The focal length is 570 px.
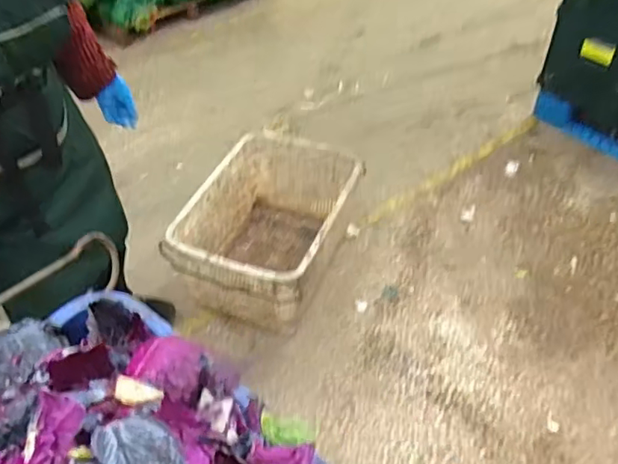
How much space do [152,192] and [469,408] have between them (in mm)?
1272

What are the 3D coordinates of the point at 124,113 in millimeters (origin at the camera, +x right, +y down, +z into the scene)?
(-409, -262, 1234)

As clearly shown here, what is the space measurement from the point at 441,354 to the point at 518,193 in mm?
732

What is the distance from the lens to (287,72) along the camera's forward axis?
8.489 feet

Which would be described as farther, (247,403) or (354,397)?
(354,397)

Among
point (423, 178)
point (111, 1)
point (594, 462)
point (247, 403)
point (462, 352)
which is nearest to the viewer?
point (247, 403)

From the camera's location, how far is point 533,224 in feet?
6.189

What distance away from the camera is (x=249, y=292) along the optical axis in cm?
147.2

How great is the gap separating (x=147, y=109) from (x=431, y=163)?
1.108 meters

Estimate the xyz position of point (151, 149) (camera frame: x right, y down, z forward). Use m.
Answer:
(-0.583, -0.305, 2.068)

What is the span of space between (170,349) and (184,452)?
0.409 feet

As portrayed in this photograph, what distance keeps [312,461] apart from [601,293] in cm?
143.5

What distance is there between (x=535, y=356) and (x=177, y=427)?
1.258 meters

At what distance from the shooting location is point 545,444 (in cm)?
138.8

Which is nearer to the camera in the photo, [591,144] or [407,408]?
[407,408]

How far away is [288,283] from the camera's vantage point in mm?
1419

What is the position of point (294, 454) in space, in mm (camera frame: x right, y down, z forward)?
(-14, 210, 542)

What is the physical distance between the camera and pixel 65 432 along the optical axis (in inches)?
19.98

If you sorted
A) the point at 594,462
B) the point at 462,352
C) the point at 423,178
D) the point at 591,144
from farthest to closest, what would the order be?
the point at 591,144 → the point at 423,178 → the point at 462,352 → the point at 594,462

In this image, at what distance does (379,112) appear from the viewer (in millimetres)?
2297

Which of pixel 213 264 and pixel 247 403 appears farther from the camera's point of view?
pixel 213 264

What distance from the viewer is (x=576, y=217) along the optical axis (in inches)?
75.77

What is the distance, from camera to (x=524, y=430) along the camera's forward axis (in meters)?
1.405
